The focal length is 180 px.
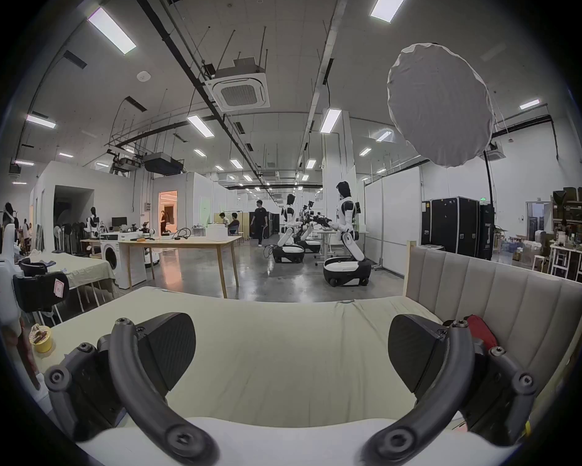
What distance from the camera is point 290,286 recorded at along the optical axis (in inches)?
99.97

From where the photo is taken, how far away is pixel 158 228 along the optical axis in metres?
6.315

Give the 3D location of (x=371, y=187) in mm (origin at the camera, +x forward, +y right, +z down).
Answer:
(3473, 1758, -986)

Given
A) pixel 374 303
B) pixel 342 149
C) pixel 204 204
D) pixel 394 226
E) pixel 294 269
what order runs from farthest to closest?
1. pixel 204 204
2. pixel 342 149
3. pixel 294 269
4. pixel 394 226
5. pixel 374 303

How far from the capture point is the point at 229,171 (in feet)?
25.647

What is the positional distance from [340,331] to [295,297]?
1.505 metres

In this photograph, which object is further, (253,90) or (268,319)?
(253,90)

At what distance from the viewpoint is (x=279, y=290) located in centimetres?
239.7

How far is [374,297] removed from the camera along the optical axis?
6.475ft

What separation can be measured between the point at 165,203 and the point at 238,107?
230.65 inches

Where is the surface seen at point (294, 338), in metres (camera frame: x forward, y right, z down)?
(0.678, 0.016, 0.459)

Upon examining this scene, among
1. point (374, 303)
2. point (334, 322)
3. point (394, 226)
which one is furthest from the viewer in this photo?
point (394, 226)

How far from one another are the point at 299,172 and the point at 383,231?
5.459 m

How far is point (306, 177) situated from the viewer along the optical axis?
7.431 m

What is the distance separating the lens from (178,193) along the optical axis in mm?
6268

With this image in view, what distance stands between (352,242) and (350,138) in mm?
4754

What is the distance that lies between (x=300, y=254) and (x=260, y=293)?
5.585 feet

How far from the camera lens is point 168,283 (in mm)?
2412

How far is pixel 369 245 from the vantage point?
3.640m

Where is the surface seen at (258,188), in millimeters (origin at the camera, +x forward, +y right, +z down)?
(7453, -1443, -1962)

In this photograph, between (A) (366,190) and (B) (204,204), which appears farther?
(B) (204,204)

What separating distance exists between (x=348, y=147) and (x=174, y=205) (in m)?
7.363

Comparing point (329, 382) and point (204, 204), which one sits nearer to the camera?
point (329, 382)
